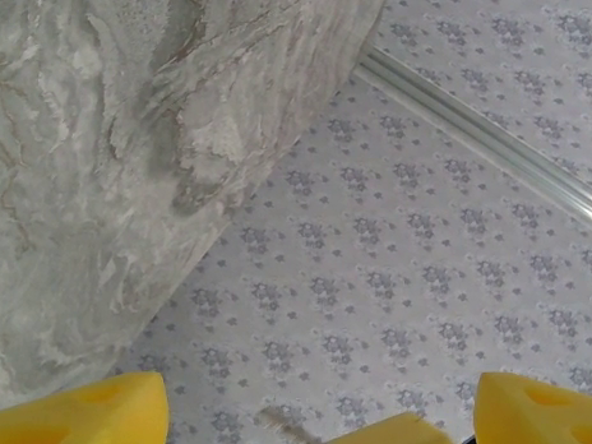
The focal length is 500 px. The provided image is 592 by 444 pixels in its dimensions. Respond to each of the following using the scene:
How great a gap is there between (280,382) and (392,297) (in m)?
0.201

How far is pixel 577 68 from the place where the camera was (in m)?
0.604

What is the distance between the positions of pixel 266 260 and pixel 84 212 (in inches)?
15.61

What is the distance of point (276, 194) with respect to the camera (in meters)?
0.770

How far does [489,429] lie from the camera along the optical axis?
86 millimetres

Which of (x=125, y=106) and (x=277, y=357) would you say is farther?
(x=277, y=357)

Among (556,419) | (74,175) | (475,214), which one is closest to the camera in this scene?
(556,419)

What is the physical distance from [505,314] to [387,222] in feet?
0.723

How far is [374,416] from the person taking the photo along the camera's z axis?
2.209ft

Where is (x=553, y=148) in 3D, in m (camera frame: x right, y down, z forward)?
(0.385, -0.110, 0.737)

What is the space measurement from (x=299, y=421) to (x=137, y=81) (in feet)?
1.663

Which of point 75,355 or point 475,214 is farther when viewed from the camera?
point 475,214

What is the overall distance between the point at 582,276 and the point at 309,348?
439mm

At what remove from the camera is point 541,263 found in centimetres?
76.9

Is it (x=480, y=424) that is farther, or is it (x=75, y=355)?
(x=75, y=355)

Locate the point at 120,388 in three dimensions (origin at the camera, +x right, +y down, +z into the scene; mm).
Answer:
(-29, 27, 83)

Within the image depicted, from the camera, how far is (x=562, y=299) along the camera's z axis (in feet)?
2.466

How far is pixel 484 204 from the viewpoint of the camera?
0.797m

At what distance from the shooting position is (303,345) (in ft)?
2.299

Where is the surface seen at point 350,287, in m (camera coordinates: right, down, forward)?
(0.080, 0.096, 0.734)

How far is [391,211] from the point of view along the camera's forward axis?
0.781 meters

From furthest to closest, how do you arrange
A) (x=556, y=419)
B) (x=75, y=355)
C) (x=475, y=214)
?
(x=475, y=214) > (x=75, y=355) > (x=556, y=419)

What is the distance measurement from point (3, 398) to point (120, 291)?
136mm
